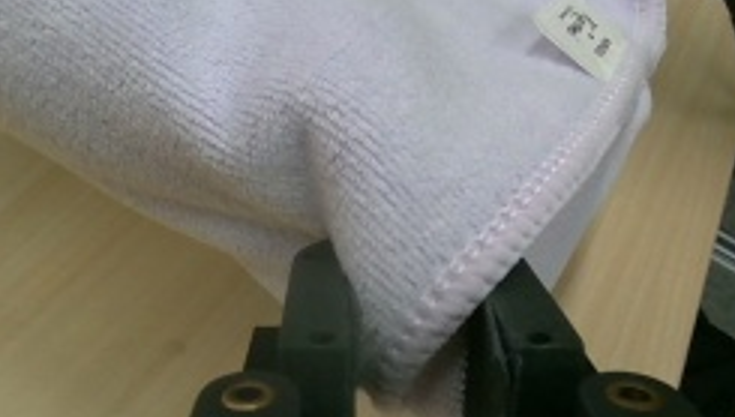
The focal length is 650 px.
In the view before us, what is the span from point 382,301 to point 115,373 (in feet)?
0.409

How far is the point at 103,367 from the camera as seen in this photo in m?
0.185

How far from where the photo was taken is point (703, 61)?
1.242 feet

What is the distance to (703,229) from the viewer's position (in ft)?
0.960

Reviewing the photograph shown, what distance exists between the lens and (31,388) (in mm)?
176

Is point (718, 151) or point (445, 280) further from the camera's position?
point (718, 151)

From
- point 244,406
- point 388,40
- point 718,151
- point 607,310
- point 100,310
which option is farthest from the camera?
point 718,151

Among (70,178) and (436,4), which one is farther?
(70,178)

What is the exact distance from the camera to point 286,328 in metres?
0.080

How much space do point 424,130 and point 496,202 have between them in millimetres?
16

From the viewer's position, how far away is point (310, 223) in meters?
0.108

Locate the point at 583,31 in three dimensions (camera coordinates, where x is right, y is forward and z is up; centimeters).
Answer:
(5.1, 15.9, 4.2)

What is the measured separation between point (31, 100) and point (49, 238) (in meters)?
0.114

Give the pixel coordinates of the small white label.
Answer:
(580,31)

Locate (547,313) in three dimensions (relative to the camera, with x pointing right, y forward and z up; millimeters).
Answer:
(23, 85, -14)

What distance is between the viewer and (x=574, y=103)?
5.00 inches

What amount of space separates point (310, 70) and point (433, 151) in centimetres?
2.4

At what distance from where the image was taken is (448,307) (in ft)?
0.294
